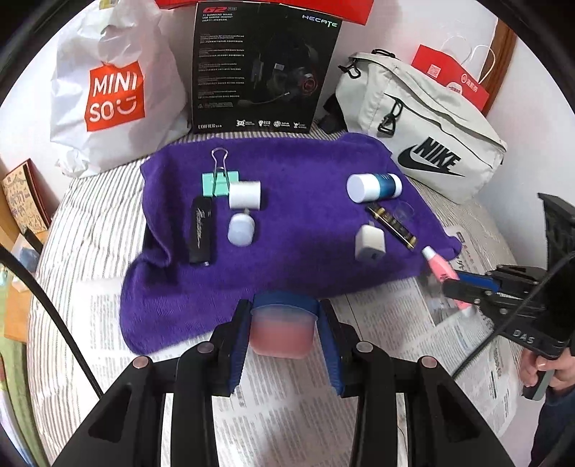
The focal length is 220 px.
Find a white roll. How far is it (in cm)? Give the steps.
Position in the image: (244, 193)
Opposite edges: (229, 195), (261, 195)
Span in pixels = 261 - 229 = 32 px
Physical span ≈ 3.2 cm
Depth = focal length * physical span / span in pixels = 220 * 3.2 / 32 = 22.0 cm
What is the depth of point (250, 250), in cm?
20.6
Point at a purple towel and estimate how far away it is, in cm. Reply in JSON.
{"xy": [308, 222], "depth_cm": 23.6}
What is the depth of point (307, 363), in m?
0.16
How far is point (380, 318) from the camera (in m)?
0.19
